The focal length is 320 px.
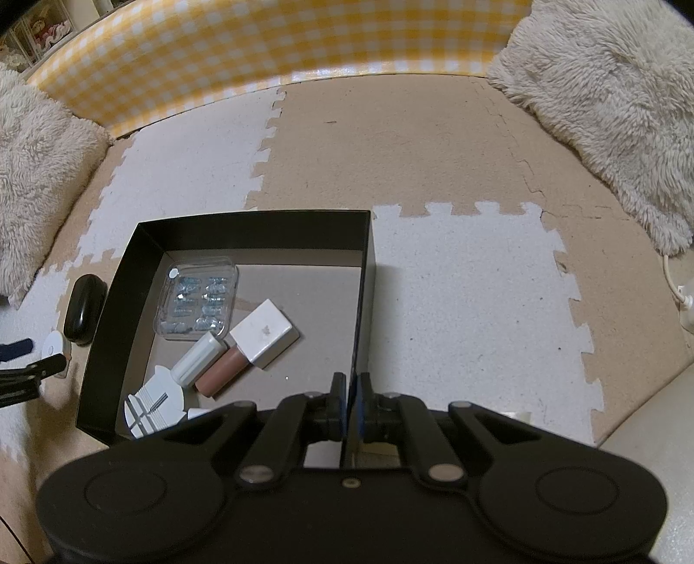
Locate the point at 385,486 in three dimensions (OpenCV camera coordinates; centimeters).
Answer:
(0.6, 3.4, 5.2)

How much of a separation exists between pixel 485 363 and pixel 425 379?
46 millimetres

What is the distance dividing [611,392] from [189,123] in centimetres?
62.3

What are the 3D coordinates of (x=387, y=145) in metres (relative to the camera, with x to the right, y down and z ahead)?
(0.036, -0.167, 0.320)

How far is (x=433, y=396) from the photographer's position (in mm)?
211

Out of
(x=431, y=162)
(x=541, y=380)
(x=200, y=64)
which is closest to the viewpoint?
(x=541, y=380)

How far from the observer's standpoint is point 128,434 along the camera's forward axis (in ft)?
0.654

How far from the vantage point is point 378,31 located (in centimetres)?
33.0

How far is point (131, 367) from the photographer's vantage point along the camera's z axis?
22.0cm

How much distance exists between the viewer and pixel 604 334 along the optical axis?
0.211 meters

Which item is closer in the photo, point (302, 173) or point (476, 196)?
point (476, 196)

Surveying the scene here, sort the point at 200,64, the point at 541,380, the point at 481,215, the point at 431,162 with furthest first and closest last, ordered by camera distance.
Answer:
1. the point at 200,64
2. the point at 431,162
3. the point at 481,215
4. the point at 541,380

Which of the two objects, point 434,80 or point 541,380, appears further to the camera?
point 434,80

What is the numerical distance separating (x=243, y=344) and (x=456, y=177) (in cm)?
24.6

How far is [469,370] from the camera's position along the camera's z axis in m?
0.215

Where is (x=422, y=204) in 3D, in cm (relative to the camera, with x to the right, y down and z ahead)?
(6.2, -8.7, 28.0)

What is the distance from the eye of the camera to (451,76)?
1.261 feet

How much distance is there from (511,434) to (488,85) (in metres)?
0.490

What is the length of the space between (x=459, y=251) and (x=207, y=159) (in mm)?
321

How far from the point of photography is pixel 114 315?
7.96 inches

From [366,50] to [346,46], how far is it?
3.1 cm

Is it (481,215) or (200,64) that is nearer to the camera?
(481,215)

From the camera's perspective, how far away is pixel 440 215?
27.3 cm
